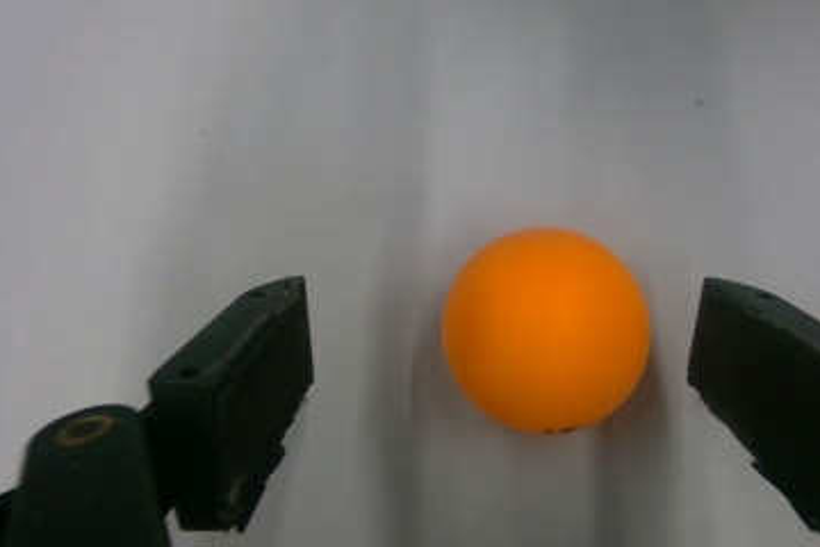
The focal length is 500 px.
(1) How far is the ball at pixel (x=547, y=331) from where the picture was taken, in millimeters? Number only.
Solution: 83
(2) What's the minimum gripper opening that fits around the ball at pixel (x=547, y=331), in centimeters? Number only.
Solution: 3.9
